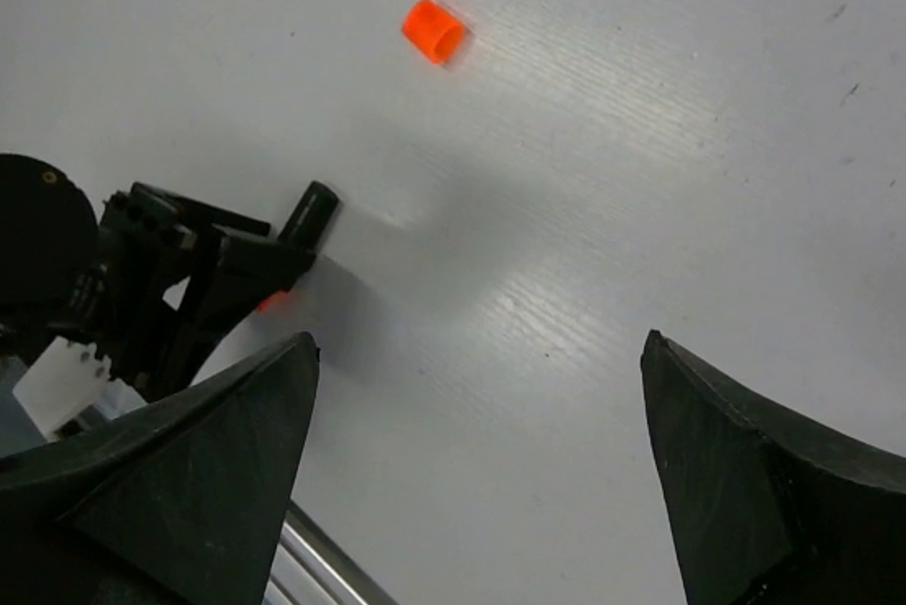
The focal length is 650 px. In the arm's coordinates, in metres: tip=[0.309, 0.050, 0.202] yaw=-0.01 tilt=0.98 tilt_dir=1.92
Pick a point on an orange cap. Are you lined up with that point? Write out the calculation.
Orange cap: at (433, 28)
Spot straight below the gripper: (672, 313)
Error right in the picture ≈ -0.133 m
Error up in the picture ≈ 0.160 m
Picture right, in the arm's axes = (cos(yaw), sin(yaw)) = (cos(-0.01), sin(-0.01)) = (1.000, -0.010)
Picture up, in the arm's axes = (-sin(yaw), cos(yaw)) = (0.010, 1.000)
Move = error right × picture right + error up × picture up = -0.133 × (1.000, -0.010) + 0.160 × (0.010, 1.000) = (-0.131, 0.161) m
Goal = tip + move = (0.309, 0.050) + (-0.131, 0.161) = (0.178, 0.211) m
Distance to move = √((-0.131)² + 0.161²) = 0.208 m
Lined up (within 0.02 m)? 0.208 ≥ 0.02, so no
